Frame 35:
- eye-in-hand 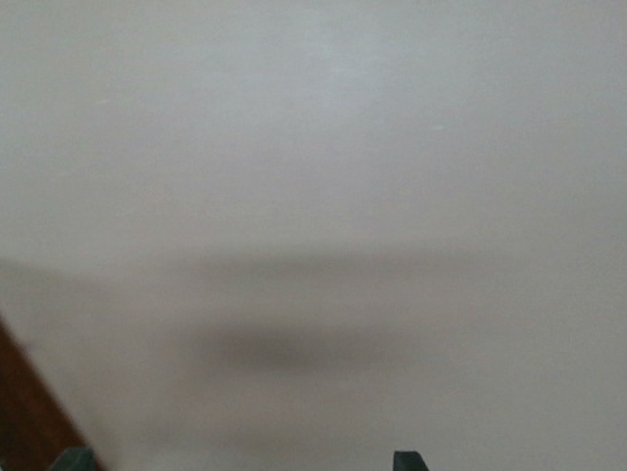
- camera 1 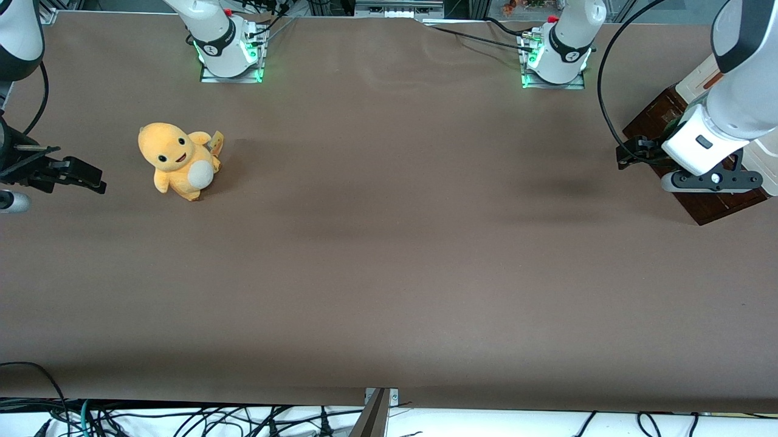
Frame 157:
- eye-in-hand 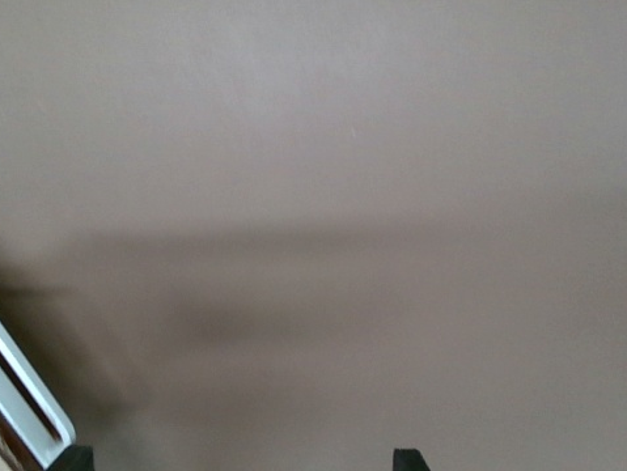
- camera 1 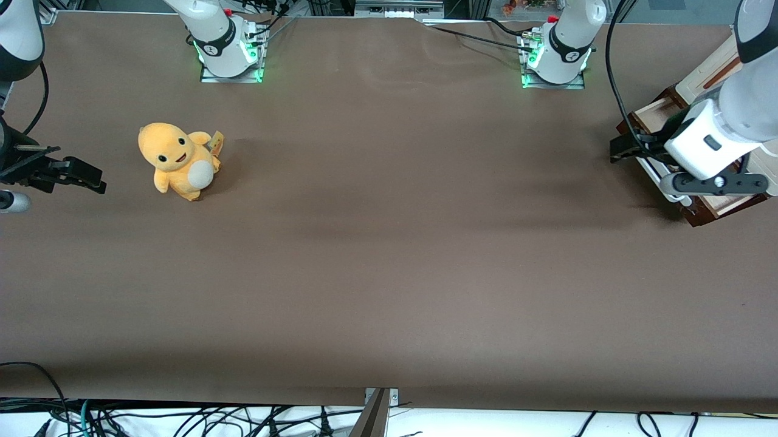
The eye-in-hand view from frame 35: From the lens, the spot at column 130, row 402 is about 22.9 inches away.
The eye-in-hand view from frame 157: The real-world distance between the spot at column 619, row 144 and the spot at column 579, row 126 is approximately 2.0 inches.
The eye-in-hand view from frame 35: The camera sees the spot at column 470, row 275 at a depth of 21.4 inches.
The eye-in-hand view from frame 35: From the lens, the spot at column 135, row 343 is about 22.2 inches away.
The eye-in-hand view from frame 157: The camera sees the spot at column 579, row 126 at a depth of 22.1 inches.
